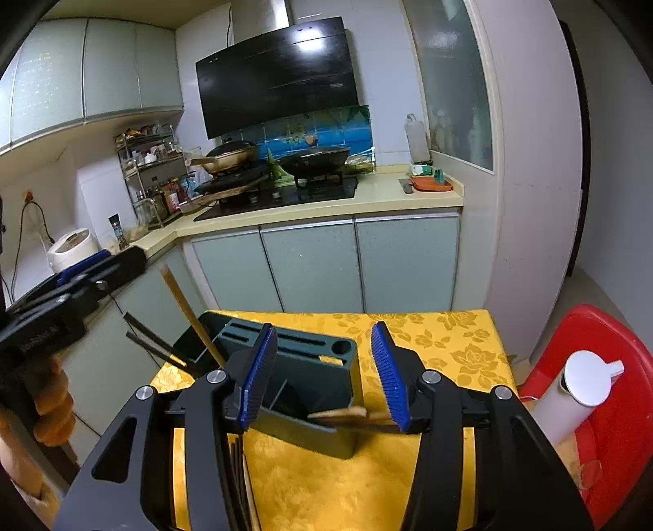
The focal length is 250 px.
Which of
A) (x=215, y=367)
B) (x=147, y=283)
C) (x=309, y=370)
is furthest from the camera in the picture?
(x=147, y=283)

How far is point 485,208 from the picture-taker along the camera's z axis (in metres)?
0.570

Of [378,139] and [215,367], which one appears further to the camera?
[378,139]

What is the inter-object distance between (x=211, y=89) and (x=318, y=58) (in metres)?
0.606

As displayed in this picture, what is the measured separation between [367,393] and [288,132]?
1.321m

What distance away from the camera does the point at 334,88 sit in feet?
3.201

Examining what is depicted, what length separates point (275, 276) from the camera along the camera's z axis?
1043mm

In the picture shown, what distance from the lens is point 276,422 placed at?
23.2 cm

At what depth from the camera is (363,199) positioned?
33.96 inches

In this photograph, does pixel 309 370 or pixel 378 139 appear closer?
pixel 309 370

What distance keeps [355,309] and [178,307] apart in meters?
0.812

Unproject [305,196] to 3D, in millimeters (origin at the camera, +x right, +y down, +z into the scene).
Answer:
(-77, -292, 999)

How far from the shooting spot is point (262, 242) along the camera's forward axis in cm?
96.7

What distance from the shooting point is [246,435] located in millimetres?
297

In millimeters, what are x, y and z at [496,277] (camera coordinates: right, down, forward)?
(479, 26, 580)

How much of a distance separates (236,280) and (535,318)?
1.220 meters

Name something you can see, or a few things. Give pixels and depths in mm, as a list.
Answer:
- yellow tablecloth (429, 339): 405 mm

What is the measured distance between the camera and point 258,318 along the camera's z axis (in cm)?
54.0
